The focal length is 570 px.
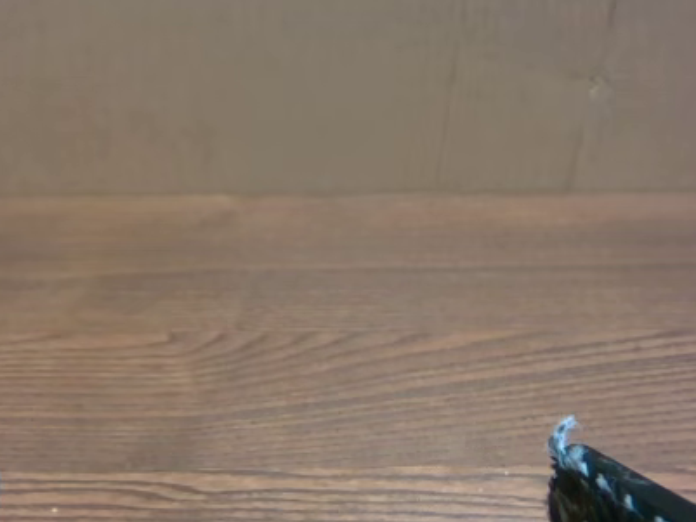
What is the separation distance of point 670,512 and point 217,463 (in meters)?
0.260

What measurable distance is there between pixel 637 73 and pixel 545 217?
0.567ft

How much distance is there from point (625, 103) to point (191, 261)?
469mm

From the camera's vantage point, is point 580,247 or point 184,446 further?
point 580,247

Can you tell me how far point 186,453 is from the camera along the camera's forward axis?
0.985 feet

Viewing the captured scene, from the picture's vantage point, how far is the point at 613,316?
0.439m

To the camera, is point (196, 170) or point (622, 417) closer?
point (622, 417)

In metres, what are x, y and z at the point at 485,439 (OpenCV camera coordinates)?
(0.076, 0.101, 0.326)

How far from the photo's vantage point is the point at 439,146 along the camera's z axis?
615mm

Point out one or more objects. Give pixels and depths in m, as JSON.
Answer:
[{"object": "plain tan panel", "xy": [162, 73], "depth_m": 0.549}]

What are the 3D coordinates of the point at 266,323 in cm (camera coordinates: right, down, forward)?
(-6.0, 4.6, 40.8)

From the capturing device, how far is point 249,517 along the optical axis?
270mm

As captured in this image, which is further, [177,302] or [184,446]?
[177,302]

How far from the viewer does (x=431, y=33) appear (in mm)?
559

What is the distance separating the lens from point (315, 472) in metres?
0.297

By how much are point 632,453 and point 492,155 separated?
1.221ft

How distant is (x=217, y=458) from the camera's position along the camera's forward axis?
0.300 meters

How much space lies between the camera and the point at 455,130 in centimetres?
60.9
